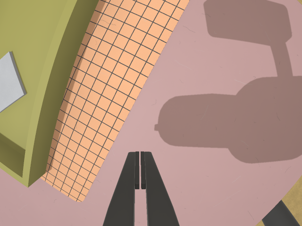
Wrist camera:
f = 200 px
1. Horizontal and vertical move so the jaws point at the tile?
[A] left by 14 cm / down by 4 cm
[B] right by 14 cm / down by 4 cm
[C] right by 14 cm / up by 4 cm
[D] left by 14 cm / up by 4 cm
D
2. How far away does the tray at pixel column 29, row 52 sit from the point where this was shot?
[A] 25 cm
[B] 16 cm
B
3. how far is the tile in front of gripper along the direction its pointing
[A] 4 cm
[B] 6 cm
B
